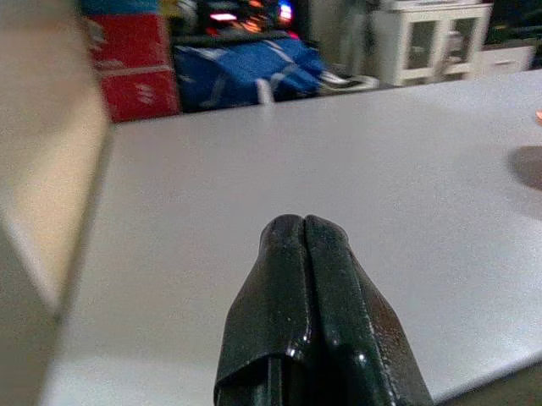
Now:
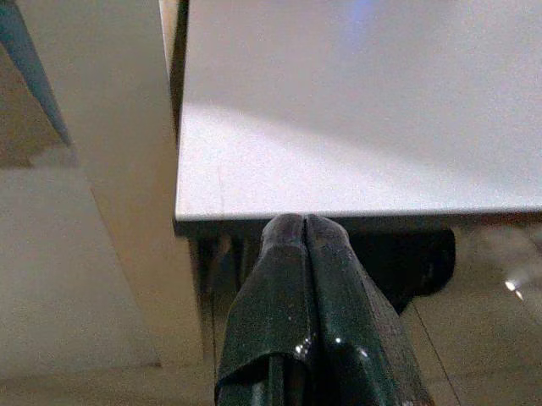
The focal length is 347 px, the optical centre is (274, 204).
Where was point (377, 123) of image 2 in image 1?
hidden
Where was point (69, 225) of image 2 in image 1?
out of view
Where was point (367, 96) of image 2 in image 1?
hidden
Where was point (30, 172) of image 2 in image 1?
out of view
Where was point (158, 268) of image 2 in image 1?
out of view
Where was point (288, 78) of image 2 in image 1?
[172, 288]
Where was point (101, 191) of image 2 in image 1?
out of view
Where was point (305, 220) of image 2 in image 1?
on the gripper
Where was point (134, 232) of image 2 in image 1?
out of view
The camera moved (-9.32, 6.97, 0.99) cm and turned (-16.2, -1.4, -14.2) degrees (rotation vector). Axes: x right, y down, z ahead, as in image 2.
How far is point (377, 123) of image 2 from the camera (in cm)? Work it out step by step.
In image 1: hidden, so can't triangulate
Depth ~ 25.3 cm
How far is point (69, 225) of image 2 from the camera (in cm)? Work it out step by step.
In image 1: out of view, so can't triangulate
Depth ~ 39.2 cm
